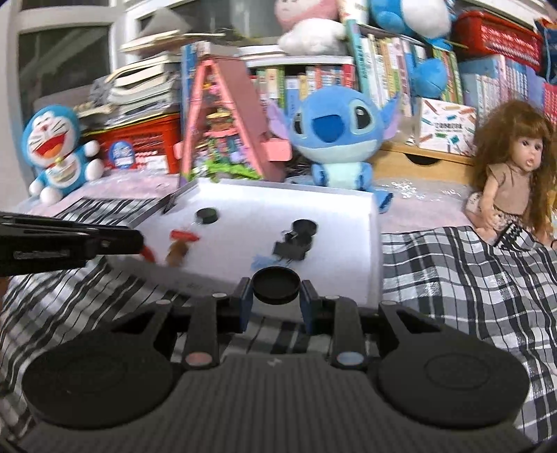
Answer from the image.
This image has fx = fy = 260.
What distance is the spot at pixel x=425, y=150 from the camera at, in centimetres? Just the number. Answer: 41.0
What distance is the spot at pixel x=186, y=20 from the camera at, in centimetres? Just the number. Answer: 64.4
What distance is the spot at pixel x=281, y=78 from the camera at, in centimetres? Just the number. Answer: 45.6
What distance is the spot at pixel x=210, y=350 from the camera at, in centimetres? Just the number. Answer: 6.0
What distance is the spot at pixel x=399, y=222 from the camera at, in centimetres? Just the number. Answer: 35.1
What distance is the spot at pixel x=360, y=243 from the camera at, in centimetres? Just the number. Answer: 30.5
